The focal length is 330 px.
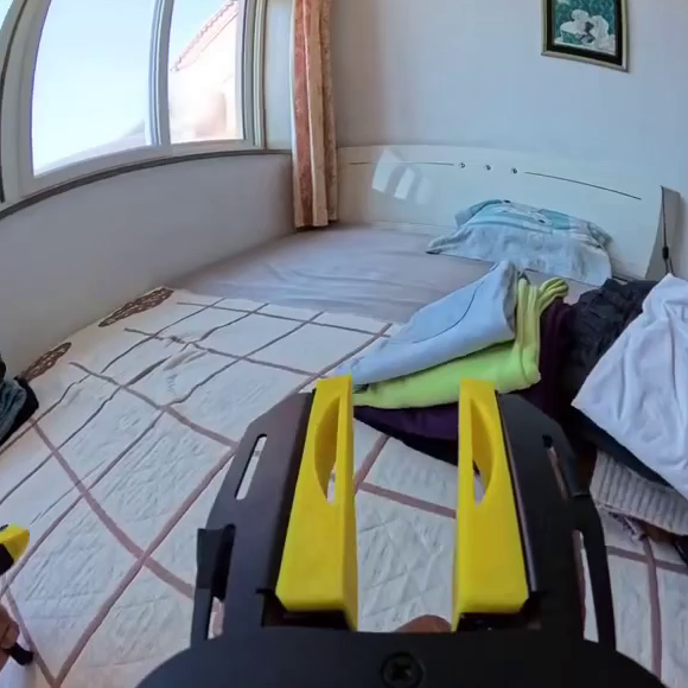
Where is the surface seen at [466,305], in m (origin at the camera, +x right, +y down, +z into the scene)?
(0.135, -0.047, 0.358)

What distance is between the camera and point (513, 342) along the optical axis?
0.961 ft

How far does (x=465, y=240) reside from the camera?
4.156ft

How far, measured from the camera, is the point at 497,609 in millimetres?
45

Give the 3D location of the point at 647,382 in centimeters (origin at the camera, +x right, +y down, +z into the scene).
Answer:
(26.7, 1.9, 21.4)

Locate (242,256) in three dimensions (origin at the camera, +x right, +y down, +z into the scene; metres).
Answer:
(-0.428, -0.373, 1.388)

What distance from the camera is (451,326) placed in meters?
0.345

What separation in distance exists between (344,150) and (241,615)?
2.127m

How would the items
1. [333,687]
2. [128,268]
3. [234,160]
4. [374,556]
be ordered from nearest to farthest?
[333,687] < [374,556] < [128,268] < [234,160]

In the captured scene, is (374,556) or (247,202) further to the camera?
(247,202)

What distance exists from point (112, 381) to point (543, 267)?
1.355 meters

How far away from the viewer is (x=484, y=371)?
0.295m

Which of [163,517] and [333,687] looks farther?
[163,517]

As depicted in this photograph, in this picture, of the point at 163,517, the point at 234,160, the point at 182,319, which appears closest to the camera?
the point at 163,517

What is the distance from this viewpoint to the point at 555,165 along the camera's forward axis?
131.1 cm

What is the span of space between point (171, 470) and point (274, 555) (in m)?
0.389

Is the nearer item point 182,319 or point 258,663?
point 258,663

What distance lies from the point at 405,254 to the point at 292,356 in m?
0.801

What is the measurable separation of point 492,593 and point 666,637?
1.061 ft

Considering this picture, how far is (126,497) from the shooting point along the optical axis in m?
0.338

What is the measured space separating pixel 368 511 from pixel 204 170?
4.769 ft

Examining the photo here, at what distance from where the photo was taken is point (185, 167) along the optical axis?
3.917ft

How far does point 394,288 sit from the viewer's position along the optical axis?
0.890m
